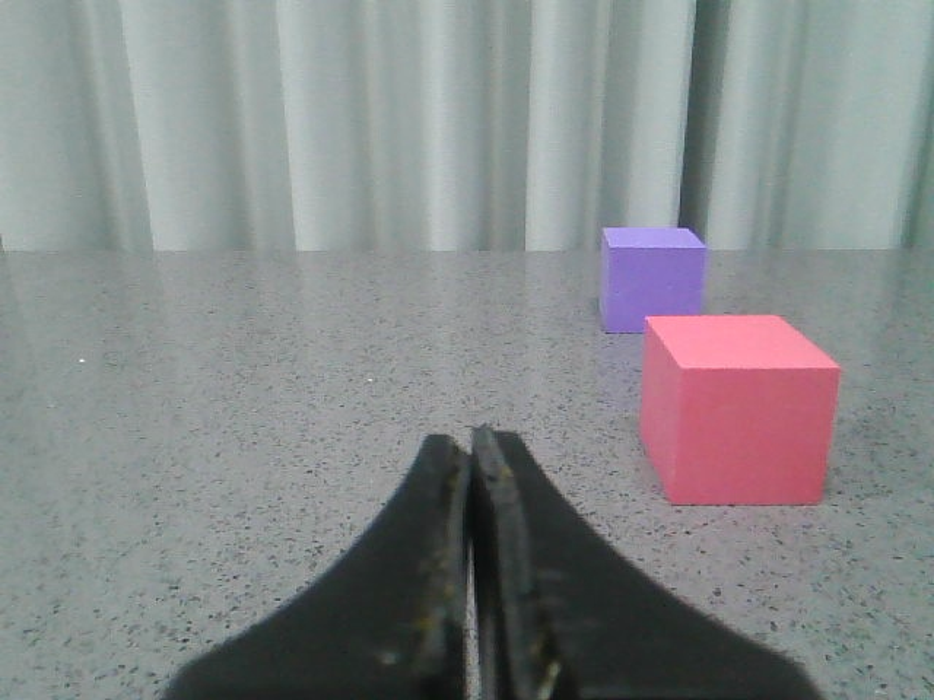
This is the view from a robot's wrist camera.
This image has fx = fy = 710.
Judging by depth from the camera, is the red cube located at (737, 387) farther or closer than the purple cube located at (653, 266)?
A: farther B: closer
B
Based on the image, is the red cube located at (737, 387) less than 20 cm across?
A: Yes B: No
A
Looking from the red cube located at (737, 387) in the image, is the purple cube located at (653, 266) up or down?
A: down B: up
B
